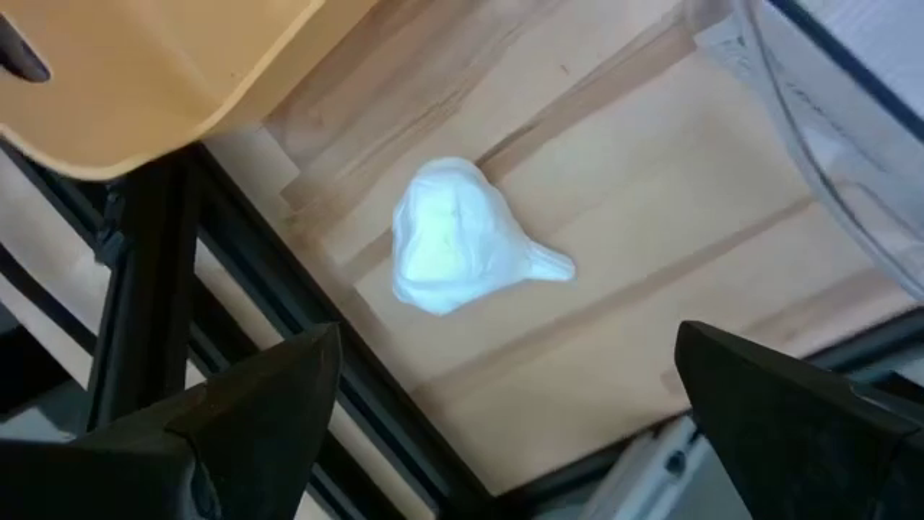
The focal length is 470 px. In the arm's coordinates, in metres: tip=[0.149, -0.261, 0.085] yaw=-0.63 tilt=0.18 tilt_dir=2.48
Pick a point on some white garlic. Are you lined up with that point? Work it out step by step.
White garlic: pixel (461, 237)
Spot straight below the gripper: (532, 231)
Error right in the image ≈ -0.027 m
Error up in the image ≈ 0.004 m
Image right, in the arm's axes = (cos(yaw), sin(yaw)) = (cos(-0.63), sin(-0.63)) = (0.808, -0.589)
Image up, in the arm's axes = (-sin(yaw), cos(yaw)) = (0.589, 0.808)
Move = error right · image right + error up · image up = -0.027 · (0.808, -0.589) + 0.004 · (0.589, 0.808) = (-0.019, 0.019) m
New position = tip + move = (0.149, -0.261) + (-0.019, 0.019) = (0.130, -0.242) m
Length of the move = √((-0.019)² + 0.019²) = 0.027 m
Lined up (within 0.02 m)? 0.027 ≥ 0.02, so no
